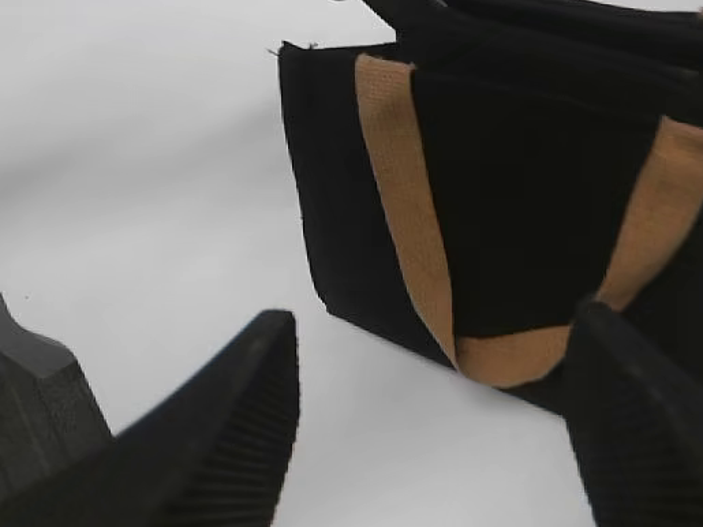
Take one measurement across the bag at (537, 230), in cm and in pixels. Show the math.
True span ≈ 17.3 cm
Endpoints: (506, 388), (583, 2)
Apparent span = √((583 − 506)² + (388 − 2)²) = 394 px
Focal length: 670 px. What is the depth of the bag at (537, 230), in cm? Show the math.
Distance from the camera = focal length × true span ÷ apparent span = 670 × 17.3 ÷ 394 = 29.4 cm
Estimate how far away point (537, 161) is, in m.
0.265
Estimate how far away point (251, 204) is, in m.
0.457
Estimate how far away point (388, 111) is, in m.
0.278
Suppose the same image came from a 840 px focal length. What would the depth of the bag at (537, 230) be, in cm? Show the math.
Distance from the camera = focal length × true span ÷ apparent span = 840 × 17.3 ÷ 394 = 36.9 cm
